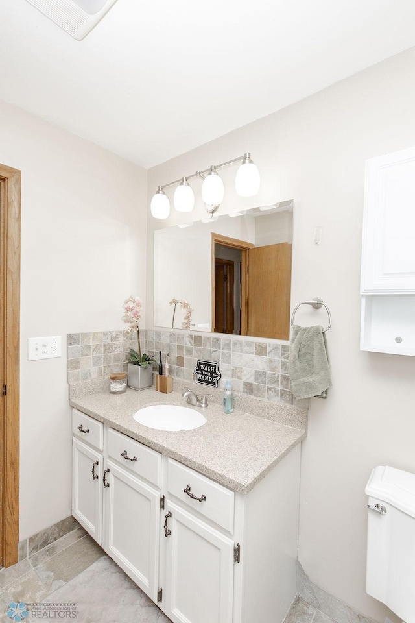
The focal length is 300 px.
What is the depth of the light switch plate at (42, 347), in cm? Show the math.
Edges: (27, 348), (61, 348)
Actual size ≈ 18.5 cm
Apparent size = 61 − 27 = 34 px
Distance = focal length × actual size / apparent size = 300 × 18.5 / 34 = 163.2 cm
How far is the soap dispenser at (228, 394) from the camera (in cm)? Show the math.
Edges: (228, 379), (228, 413)
Actual size ≈ 18.1 cm
Apparent size = 413 − 379 = 34 px
Distance = focal length × actual size / apparent size = 300 × 18.1 / 34 = 159.7 cm
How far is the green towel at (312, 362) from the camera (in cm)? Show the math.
Edges: (306, 326), (311, 398)
Actual size ≈ 30.8 cm
Apparent size = √((311 − 306)² + (398 − 326)²) = 72 px
Distance = focal length × actual size / apparent size = 300 × 30.8 / 72 = 128.3 cm
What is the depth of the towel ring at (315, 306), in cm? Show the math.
Edges: (290, 317), (331, 317)
Actual size ≈ 18.4 cm
Apparent size = 331 − 290 = 41 px
Distance = focal length × actual size / apparent size = 300 × 18.4 / 41 = 134.6 cm
